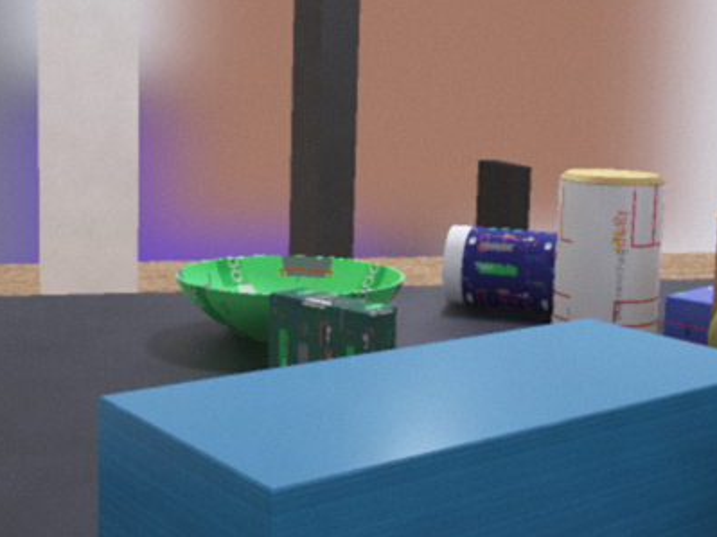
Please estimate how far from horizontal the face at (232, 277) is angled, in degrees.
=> 52°
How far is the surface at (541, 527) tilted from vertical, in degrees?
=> 0°
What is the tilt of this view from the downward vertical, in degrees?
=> 80°
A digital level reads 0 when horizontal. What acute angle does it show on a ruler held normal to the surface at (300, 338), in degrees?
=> 0°
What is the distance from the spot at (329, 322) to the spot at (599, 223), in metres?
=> 0.178 m
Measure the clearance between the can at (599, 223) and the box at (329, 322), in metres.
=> 0.123 m
